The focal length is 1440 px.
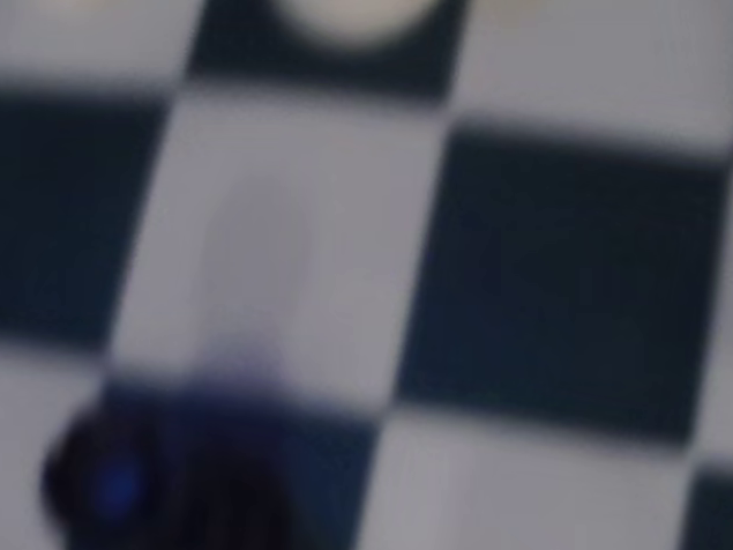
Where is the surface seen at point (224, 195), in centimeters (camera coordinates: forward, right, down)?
(18.3, -1.8, -1.0)

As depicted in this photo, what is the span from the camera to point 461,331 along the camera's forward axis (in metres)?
0.172

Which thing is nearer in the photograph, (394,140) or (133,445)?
(133,445)

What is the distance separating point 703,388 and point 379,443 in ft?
0.128

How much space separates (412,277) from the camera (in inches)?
6.89

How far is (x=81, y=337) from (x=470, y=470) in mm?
53

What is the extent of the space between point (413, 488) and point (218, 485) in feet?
0.100

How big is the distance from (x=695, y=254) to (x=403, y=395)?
0.129 ft

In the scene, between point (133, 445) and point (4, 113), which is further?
point (4, 113)

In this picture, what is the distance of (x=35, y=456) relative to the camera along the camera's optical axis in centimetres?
17.8

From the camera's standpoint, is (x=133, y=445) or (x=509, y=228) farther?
(x=509, y=228)

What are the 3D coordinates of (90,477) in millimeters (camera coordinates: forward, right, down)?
(136, -27, 20)

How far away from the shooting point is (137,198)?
186 mm

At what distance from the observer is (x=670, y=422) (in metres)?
0.163

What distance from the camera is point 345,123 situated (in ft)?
0.599

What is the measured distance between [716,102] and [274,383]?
0.065 m

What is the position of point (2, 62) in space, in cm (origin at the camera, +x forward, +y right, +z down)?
(19.6, -5.1, -3.1)

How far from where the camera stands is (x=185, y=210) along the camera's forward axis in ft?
0.602

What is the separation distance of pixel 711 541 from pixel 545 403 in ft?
0.084

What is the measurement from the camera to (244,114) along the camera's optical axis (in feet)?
0.610

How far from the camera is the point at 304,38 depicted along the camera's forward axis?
0.615ft
